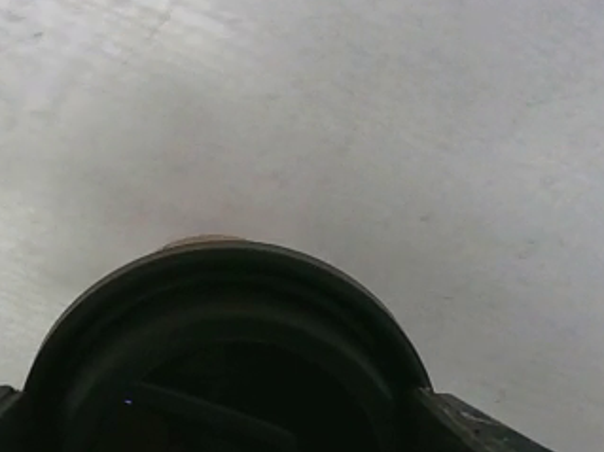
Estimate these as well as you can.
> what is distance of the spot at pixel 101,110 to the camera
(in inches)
8.8
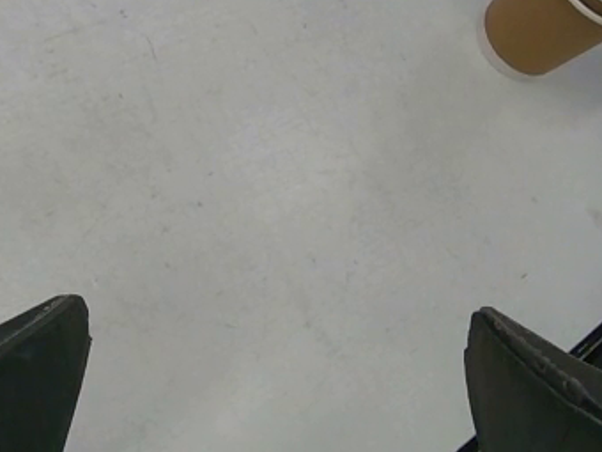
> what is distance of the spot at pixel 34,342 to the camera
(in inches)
4.7
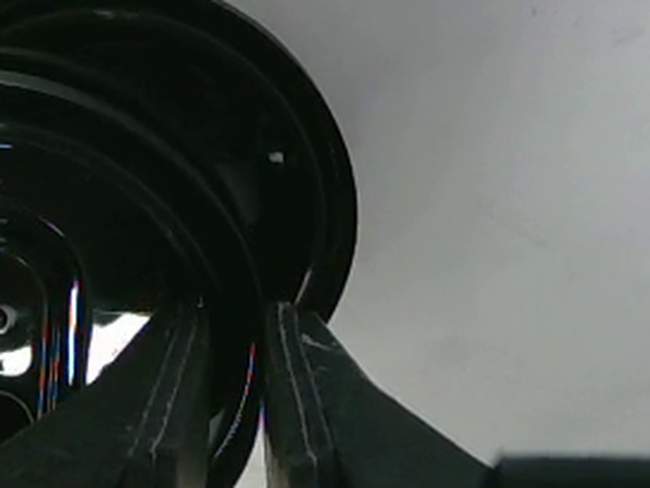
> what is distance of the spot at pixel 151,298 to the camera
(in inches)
5.9
